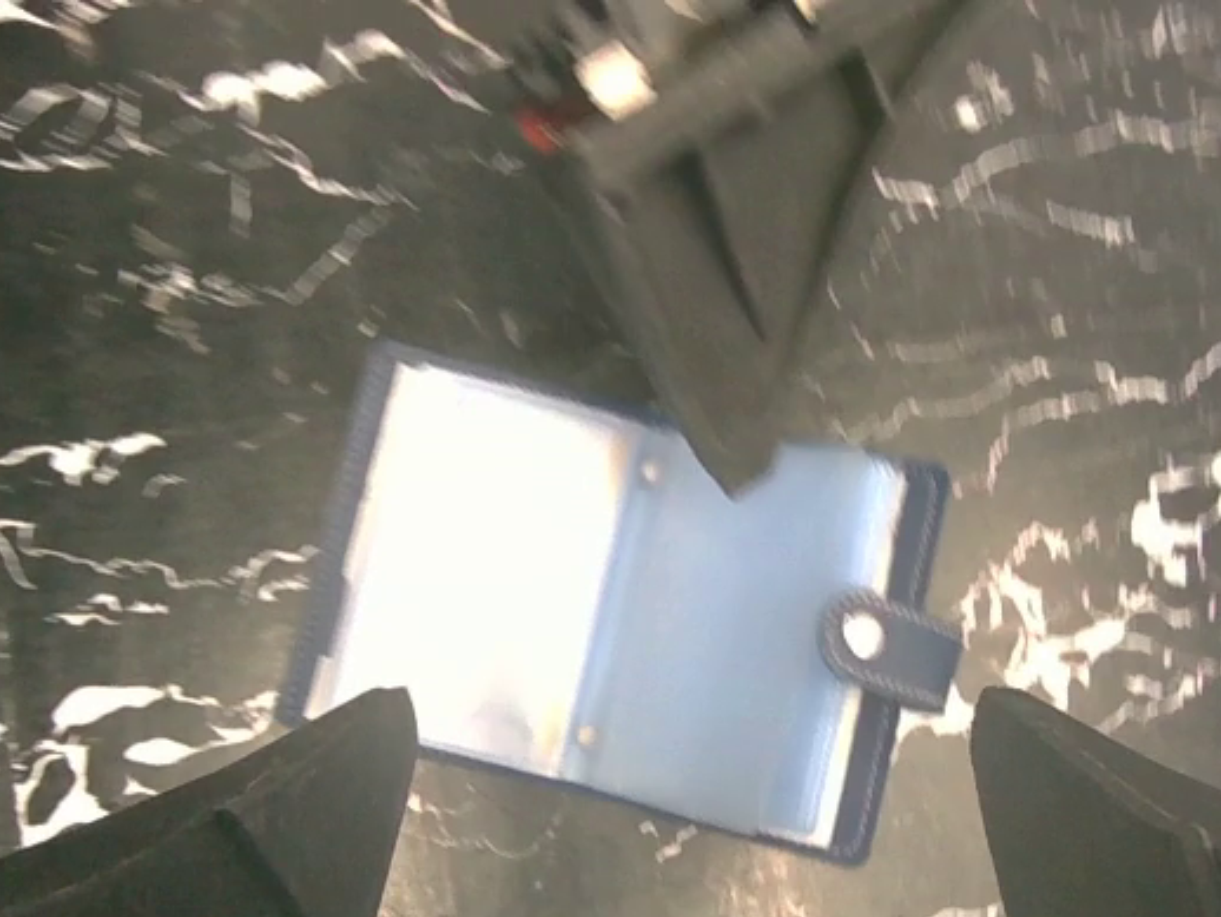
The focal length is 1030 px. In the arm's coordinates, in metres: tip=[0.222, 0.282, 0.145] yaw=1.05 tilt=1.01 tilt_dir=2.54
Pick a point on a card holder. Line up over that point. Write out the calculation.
Card holder: pixel (656, 642)
Going straight down, the gripper lands at: (606, 702)
Offset right in the picture ≈ 0.013 m
Offset up in the picture ≈ 0.016 m
Picture right, in the arm's axes = (cos(yaw), sin(yaw)) = (cos(1.05), sin(1.05)) = (0.498, 0.867)
Picture up, in the arm's axes = (-sin(yaw), cos(yaw)) = (-0.867, 0.498)
Move = offset right · picture right + offset up · picture up = 0.013 · (0.498, 0.867) + 0.016 · (-0.867, 0.498) = (-0.007, 0.019) m
New position = tip + move = (0.222, 0.282) + (-0.007, 0.019) = (0.215, 0.301) m
Distance to move = √((-0.007)² + 0.019²) = 0.02025 m
Lined up to begin with (within 0.02 m)? 0.02025 ≥ 0.02, so no
